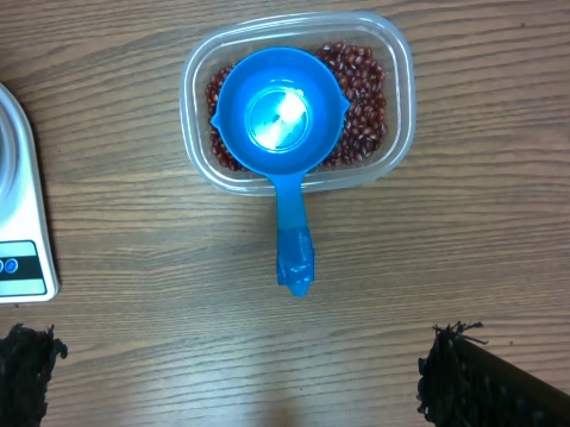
> side-to-side offset of the blue scoop @ x=282, y=101 from fingertips
Answer in cm. Round it. Use signs: + is right.
3
> Need to know: does aligning with the bowl @ x=302, y=30 require a leftward move of the jaws?
no
> tcp to the bowl @ x=302, y=30 along the approach axis, how far
Answer in cm. Round it.
22
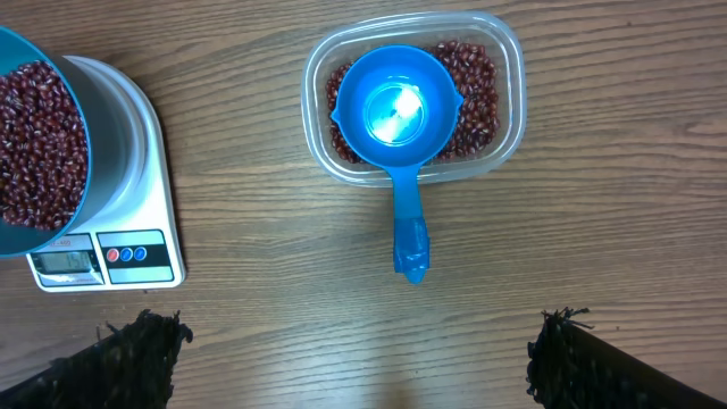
> side-to-side offset of the bowl @ x=420, y=28 from fingertips
Answer in cm. Round it. Positive means right.
4
> Need to know: does aligning with the blue scoop @ x=400, y=100 require a leftward move of the jaws?
no
> tcp to the blue scoop @ x=400, y=100 along the approach axis, how far
Answer in cm. Round it.
23
